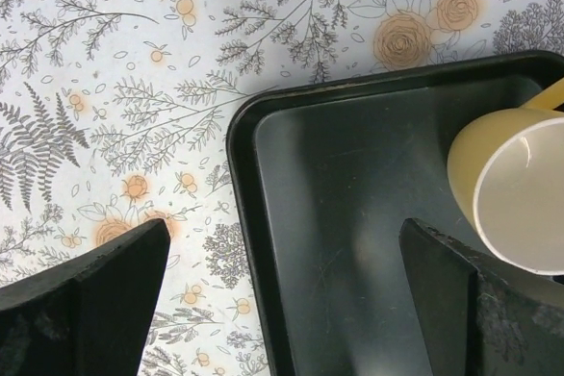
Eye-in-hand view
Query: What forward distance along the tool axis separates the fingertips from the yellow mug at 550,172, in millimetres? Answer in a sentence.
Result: The approach-axis offset between the TCP and the yellow mug at 550,172 is 82 millimetres.
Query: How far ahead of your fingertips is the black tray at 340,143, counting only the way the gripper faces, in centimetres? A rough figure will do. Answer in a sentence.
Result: The approach depth from the fingertips to the black tray at 340,143 is about 14 centimetres.
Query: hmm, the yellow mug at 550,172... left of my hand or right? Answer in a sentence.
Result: To reach the yellow mug at 550,172, the hand has to go right.
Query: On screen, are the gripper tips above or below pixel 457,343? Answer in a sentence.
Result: The gripper tips appear above pixel 457,343 in the photo.
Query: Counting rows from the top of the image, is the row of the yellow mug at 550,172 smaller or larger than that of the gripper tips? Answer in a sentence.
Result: The row number is smaller for the yellow mug at 550,172.
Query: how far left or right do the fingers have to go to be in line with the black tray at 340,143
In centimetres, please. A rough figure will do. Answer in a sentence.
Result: The left/right gap between the gripper fingers and the black tray at 340,143 measures 4 centimetres right.
